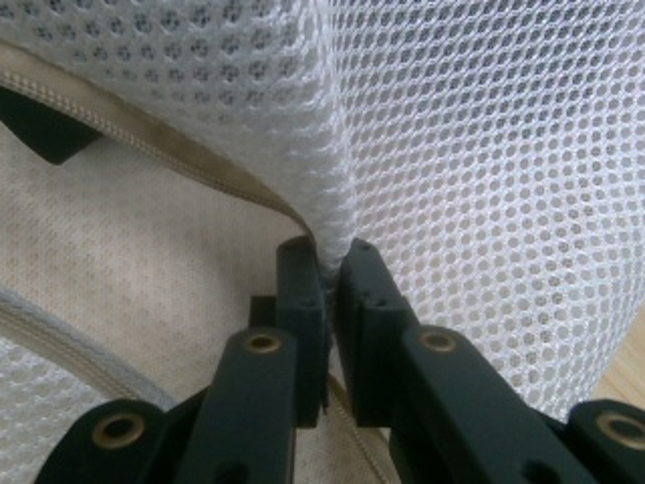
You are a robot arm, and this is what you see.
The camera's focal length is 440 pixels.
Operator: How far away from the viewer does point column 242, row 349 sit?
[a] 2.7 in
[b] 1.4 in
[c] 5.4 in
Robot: a
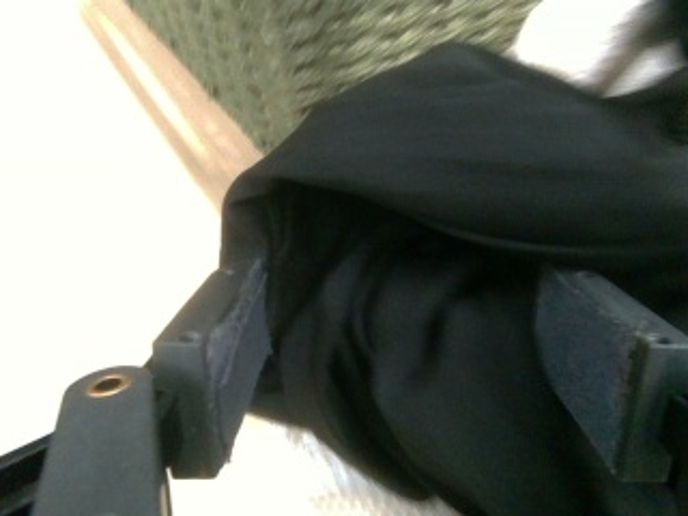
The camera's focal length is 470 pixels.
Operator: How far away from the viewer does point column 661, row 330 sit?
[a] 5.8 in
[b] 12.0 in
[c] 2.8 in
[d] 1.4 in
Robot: c
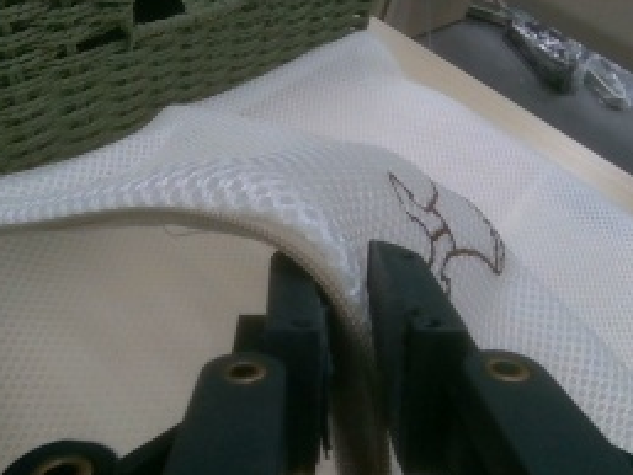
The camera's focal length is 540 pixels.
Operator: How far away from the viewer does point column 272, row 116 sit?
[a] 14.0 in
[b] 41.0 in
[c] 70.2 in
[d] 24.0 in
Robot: a
